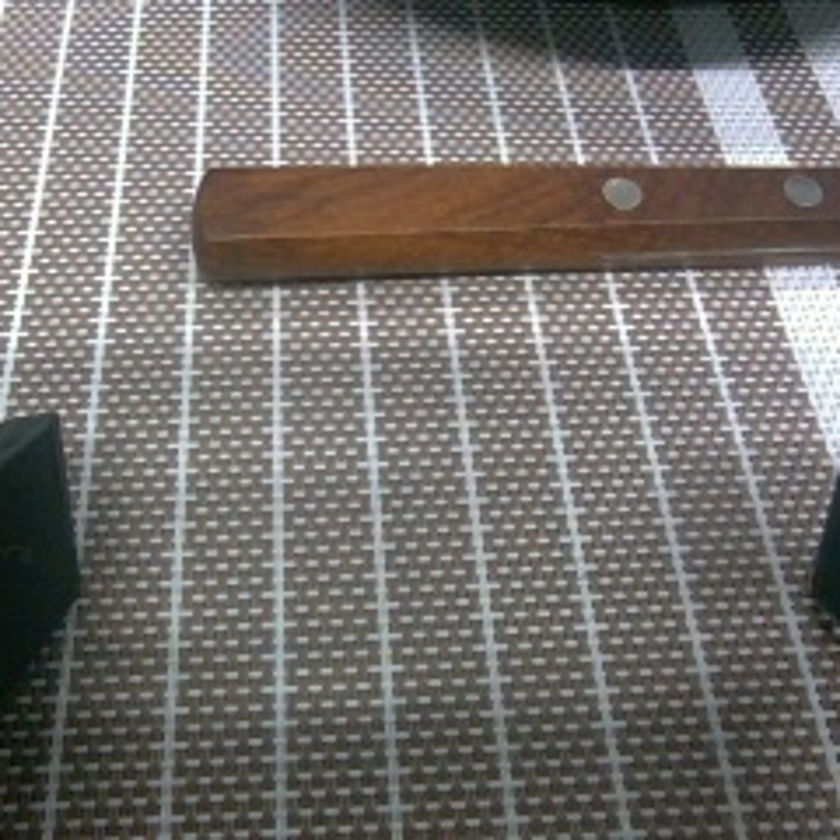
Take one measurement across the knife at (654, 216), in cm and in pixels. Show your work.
Actual span ≈ 1.5 cm
Opposite edges: (653, 168), (655, 262)
Span in pixels = √((655 - 653)² + (262 - 168)²) = 94 px
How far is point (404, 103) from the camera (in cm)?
13.3
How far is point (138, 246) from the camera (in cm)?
11.8
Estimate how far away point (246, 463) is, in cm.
10.3
